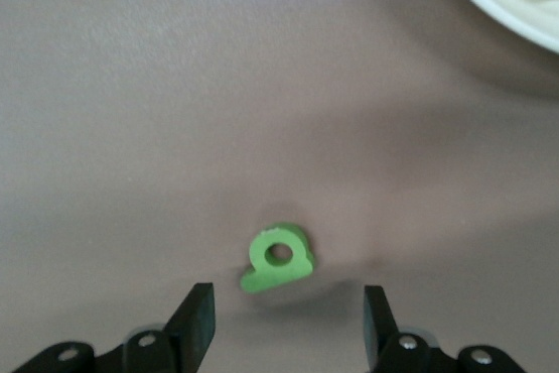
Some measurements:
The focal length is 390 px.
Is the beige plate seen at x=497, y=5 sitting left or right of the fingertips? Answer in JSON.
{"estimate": "right"}

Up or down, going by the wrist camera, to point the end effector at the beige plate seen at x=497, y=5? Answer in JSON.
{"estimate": "up"}

